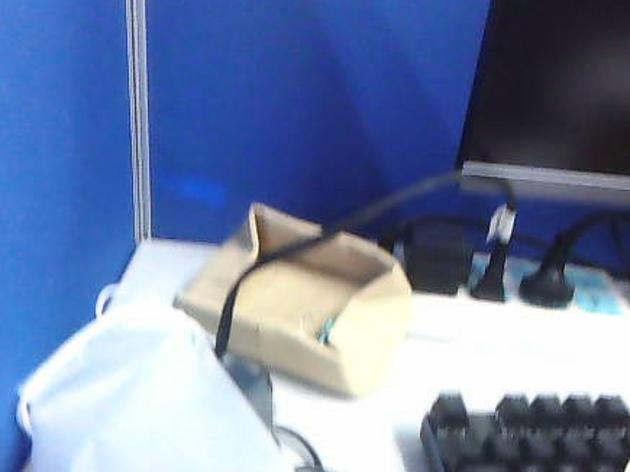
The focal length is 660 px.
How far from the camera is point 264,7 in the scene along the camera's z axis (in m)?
0.511

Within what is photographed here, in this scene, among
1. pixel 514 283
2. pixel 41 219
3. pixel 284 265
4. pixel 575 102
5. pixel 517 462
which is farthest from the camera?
pixel 514 283

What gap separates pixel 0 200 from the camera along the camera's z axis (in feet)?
0.990

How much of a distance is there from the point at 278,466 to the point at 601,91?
28.3cm

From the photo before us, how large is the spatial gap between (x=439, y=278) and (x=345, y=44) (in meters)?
0.197

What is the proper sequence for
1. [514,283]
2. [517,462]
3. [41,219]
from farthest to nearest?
[514,283] > [41,219] > [517,462]

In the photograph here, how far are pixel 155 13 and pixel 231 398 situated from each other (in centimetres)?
32.7

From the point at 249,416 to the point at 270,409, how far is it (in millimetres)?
45

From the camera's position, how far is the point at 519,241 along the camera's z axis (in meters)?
0.533

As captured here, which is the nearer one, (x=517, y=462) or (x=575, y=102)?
(x=517, y=462)

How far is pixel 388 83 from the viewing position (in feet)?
1.755

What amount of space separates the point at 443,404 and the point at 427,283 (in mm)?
141

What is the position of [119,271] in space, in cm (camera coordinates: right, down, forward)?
(-15.6, 2.9, 52.6)

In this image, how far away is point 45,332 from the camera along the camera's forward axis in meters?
0.367

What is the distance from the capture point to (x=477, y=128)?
0.405 metres

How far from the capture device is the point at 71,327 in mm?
412

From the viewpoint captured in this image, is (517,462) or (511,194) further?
(511,194)

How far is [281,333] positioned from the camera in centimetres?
40.4

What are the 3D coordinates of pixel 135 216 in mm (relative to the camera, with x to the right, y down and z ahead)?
(-154, -16, 568)

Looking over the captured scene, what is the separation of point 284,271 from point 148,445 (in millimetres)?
200

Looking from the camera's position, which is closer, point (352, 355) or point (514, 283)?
point (352, 355)

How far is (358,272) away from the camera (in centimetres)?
44.9

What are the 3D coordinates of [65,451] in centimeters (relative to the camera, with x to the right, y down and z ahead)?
(-11.1, 9.6, 29.1)
